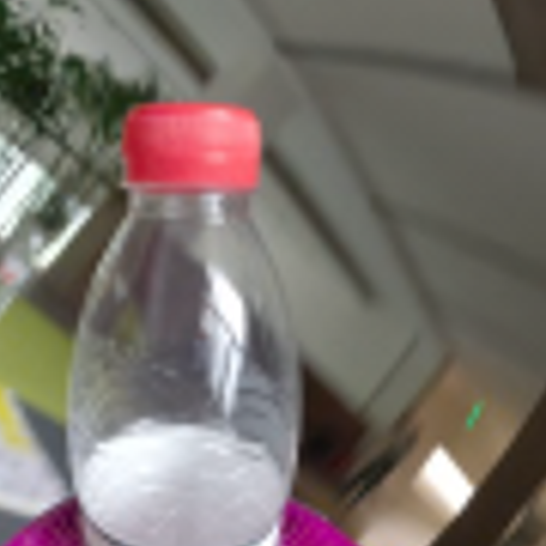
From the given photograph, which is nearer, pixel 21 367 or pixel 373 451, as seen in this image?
pixel 21 367

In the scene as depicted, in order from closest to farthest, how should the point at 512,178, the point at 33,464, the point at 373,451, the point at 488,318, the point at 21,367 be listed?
the point at 33,464, the point at 21,367, the point at 512,178, the point at 488,318, the point at 373,451

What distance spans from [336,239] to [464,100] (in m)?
4.618

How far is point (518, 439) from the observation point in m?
6.650

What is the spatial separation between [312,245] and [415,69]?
18.479 ft

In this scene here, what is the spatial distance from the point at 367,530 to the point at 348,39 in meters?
7.735

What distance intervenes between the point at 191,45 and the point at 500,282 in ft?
14.396

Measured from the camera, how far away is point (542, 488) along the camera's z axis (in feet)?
20.631

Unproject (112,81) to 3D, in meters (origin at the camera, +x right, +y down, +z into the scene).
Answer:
(-1.216, -1.525, 3.862)

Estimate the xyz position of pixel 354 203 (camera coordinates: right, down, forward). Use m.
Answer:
(1.048, -0.874, 6.608)

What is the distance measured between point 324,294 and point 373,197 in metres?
3.837

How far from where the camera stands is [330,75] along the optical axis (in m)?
4.585

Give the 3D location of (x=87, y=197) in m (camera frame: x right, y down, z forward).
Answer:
(-1.798, -0.763, 4.970)

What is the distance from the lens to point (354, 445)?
8.884 metres

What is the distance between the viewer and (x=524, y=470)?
6.376 meters

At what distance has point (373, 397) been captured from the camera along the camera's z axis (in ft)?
30.841

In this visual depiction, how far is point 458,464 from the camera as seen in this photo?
822.7 centimetres

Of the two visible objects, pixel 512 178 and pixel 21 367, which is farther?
pixel 512 178

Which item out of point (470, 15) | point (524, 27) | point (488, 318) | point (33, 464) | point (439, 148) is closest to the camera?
point (33, 464)

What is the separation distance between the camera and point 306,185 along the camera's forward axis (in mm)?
7116

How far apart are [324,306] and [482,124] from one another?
6.275 meters

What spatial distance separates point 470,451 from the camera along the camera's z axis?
8.226 m

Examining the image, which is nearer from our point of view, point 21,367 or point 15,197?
point 21,367
